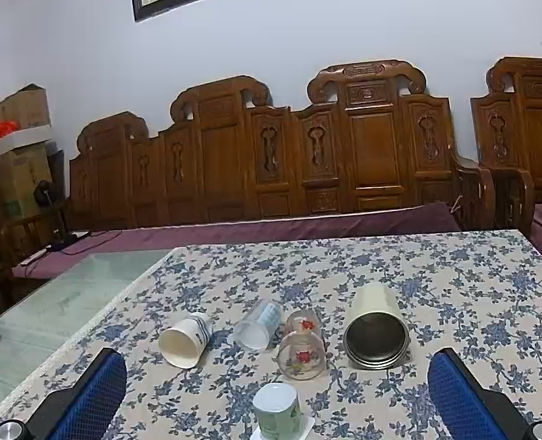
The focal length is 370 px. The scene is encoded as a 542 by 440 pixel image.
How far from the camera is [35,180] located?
1927 mm

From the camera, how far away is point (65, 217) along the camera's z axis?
2105 mm

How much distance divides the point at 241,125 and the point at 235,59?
34.2cm

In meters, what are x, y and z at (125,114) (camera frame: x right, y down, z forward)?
(-0.811, -0.599, 1.927)

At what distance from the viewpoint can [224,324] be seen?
0.656 metres

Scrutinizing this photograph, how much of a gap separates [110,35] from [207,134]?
0.909 metres

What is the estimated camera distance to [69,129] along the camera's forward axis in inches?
82.53

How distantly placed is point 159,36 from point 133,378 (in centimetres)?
178.8

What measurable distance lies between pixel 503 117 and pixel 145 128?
1.765 m

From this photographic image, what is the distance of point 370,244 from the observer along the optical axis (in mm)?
916

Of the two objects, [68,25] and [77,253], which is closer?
[77,253]

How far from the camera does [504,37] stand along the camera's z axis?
4.240 feet

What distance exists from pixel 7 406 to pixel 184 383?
333 millimetres

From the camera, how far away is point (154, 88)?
1.857 meters

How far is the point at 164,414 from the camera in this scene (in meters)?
0.440

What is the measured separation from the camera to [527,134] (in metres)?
1.315

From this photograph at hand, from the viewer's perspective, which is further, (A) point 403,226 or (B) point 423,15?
(B) point 423,15

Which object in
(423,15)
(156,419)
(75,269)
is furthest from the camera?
(423,15)

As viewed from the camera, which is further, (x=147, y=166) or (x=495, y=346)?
(x=147, y=166)

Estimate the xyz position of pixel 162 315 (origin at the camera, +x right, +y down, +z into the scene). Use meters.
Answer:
(-0.221, 0.192, 0.722)

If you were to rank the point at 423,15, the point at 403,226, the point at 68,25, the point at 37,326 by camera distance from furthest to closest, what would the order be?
the point at 68,25 > the point at 423,15 > the point at 403,226 > the point at 37,326

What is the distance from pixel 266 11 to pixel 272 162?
0.741 m

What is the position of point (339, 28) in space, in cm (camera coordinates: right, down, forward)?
(30.4, -87.4, 152.2)
